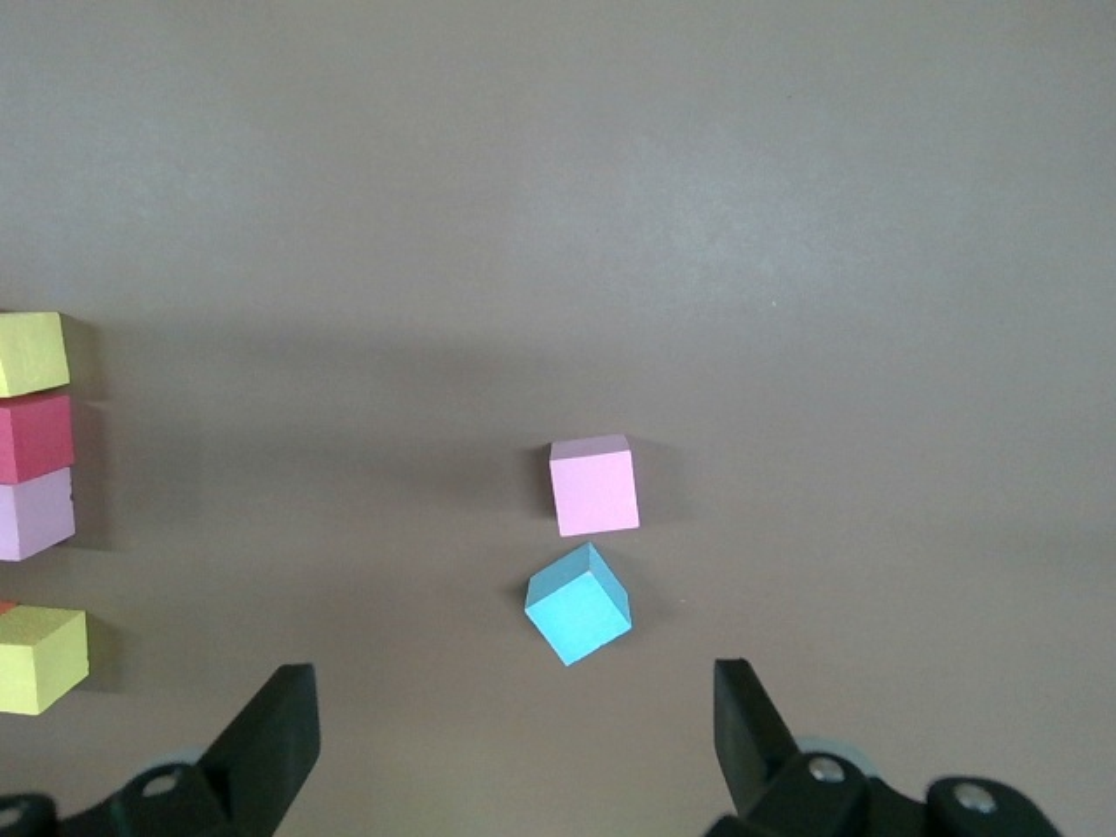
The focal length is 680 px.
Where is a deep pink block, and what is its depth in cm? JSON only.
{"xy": [37, 435], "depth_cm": 52.4}
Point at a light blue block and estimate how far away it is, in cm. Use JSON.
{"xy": [579, 609], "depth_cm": 51.9}
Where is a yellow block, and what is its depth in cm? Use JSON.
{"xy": [44, 646], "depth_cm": 55.3}
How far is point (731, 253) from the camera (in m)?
0.518
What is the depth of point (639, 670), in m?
0.592
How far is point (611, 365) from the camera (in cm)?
53.8
